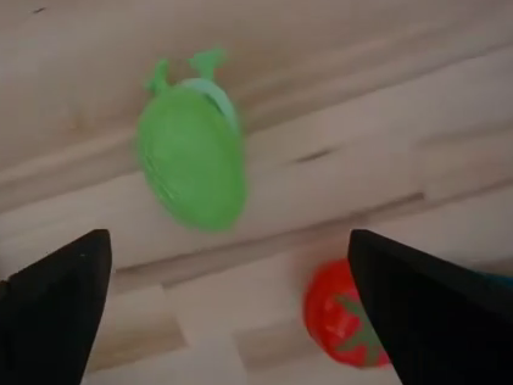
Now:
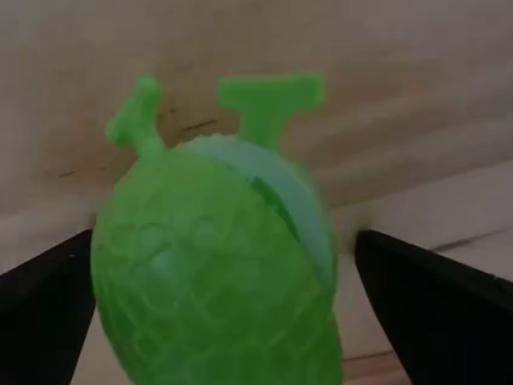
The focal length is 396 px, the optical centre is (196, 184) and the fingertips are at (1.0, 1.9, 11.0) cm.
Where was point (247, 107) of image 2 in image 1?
[201, 65]
